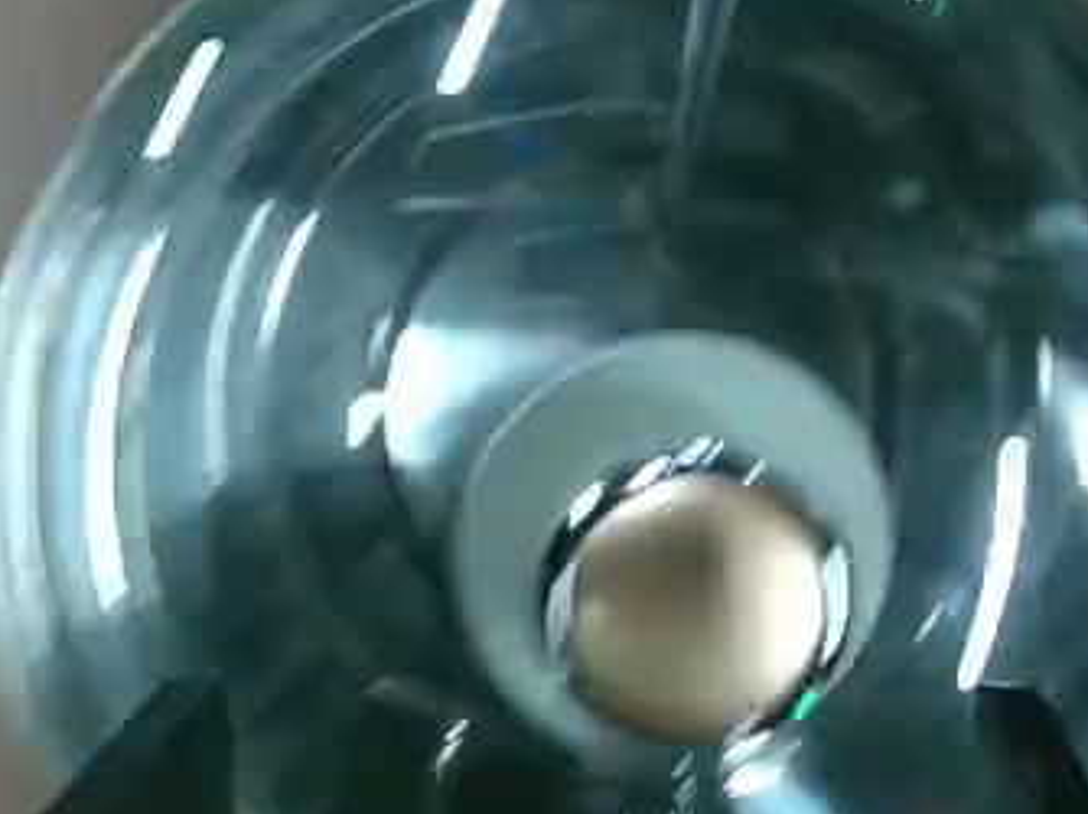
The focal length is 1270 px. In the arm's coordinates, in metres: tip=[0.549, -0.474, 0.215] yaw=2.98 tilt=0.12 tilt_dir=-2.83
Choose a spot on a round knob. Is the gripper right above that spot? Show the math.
Round knob: pixel (688, 597)
Where the gripper would land: (603, 640)
Offset right in the picture ~ 0.012 m
Offset up in the picture ~ 0.006 m
Picture right, in the arm's axes = (cos(yaw), sin(yaw)) = (cos(2.98), sin(2.98)) = (-0.987, 0.161)
Picture up, in the arm's axes = (-sin(yaw), cos(yaw)) = (-0.161, -0.987)
Move = offset right * picture right + offset up * picture up = 0.012 * (-0.987, 0.161) + 0.006 * (-0.161, -0.987) = (-0.013, -0.004) m
New position = tip + move = (0.549, -0.474) + (-0.013, -0.004) = (0.536, -0.478) m
Distance to move = sqrt((-0.013)**2 + (-0.004)**2) = 0.014 m
Lined up (within 0.02 m)? 0.014 < 0.02, so yes
